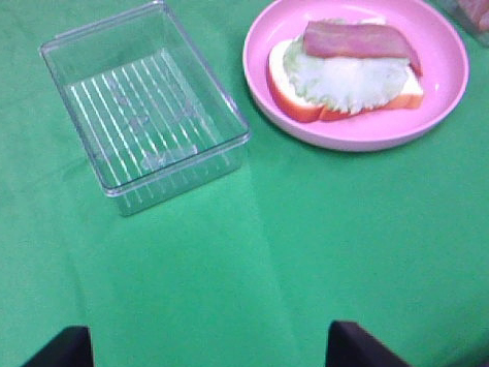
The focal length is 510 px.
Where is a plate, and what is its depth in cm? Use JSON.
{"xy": [379, 129], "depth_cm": 47.7}
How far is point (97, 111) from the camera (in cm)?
51.0
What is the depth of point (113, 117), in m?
0.504
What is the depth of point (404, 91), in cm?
47.5
